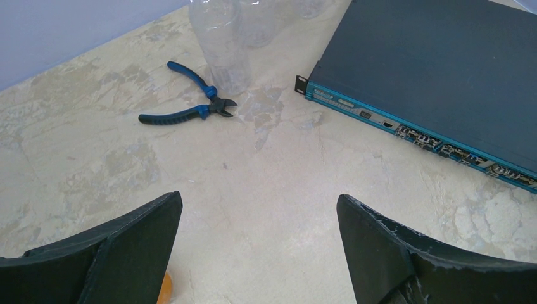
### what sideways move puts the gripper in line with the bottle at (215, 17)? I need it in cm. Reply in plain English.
For the bottle at (215, 17): 5.7 cm left.

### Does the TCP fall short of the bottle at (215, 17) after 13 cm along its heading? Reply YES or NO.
YES

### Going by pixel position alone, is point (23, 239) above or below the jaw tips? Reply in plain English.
Point (23, 239) appears below the jaw tips in the image.

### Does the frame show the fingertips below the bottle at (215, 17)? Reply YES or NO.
YES.

